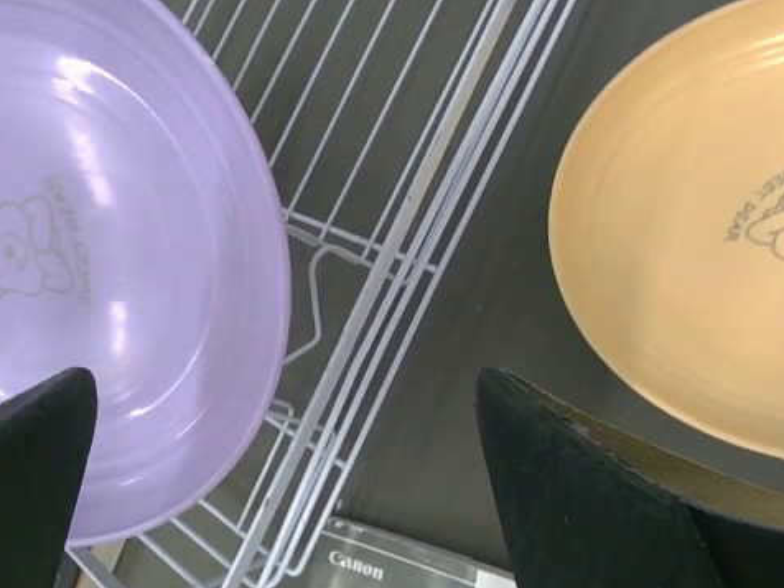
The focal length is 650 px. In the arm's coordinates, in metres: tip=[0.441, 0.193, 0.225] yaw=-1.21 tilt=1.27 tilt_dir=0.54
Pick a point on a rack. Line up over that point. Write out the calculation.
Rack: at (328, 23)
Going straight down, the gripper lands at: (490, 458)
Error right in the picture ≈ -0.073 m
Error up in the picture ≈ 0.283 m
Picture right, in the arm's axes = (cos(yaw), sin(yaw)) = (cos(-1.21), sin(-1.21)) = (0.353, -0.936)
Picture up, in the arm's axes = (-sin(yaw), cos(yaw)) = (0.936, 0.353)
Move = error right × picture right + error up × picture up = -0.073 × (0.353, -0.936) + 0.283 × (0.936, 0.353) = (0.239, 0.168) m
Target = tip + move = (0.441, 0.193) + (0.239, 0.168) = (0.680, 0.361) m
Length of the move = √(0.239² + 0.168²) = 0.292 m
Lined up before moving (within 0.02 m)? 0.292 ≥ 0.02, so no
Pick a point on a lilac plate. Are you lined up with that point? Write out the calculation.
Lilac plate: at (40, 163)
Going straight down, the gripper lands at: (490, 458)
Error right in the picture ≈ -0.081 m
Error up in the picture ≈ 0.075 m
Picture right, in the arm's axes = (cos(yaw), sin(yaw)) = (cos(-1.21), sin(-1.21)) = (0.353, -0.936)
Picture up, in the arm's axes = (-sin(yaw), cos(yaw)) = (0.936, 0.353)
Move = error right × picture right + error up × picture up = -0.081 × (0.353, -0.936) + 0.075 × (0.936, 0.353) = (0.042, 0.102) m
Target = tip + move = (0.441, 0.193) + (0.042, 0.102) = (0.483, 0.295) m
Length of the move = √(0.042² + 0.102²) = 0.110 m
Lined up (within 0.02 m)? 0.110 ≥ 0.02, so no
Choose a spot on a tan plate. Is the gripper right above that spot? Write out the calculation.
Tan plate: at (690, 196)
Going straight down, the gripper lands at: (490, 458)
Error right in the picture ≈ 0.105 m
Error up in the picture ≈ 0.108 m
Picture right, in the arm's axes = (cos(yaw), sin(yaw)) = (cos(-1.21), sin(-1.21)) = (0.353, -0.936)
Picture up, in the arm's axes = (-sin(yaw), cos(yaw)) = (0.936, 0.353)
Move = error right × picture right + error up × picture up = 0.105 × (0.353, -0.936) + 0.108 × (0.936, 0.353) = (0.138, -0.060) m
Target = tip + move = (0.441, 0.193) + (0.138, -0.060) = (0.579, 0.133) m
Length of the move = √(0.138² + (-0.060)²) = 0.150 m
Lined up (within 0.02 m)? 0.150 ≥ 0.02, so no
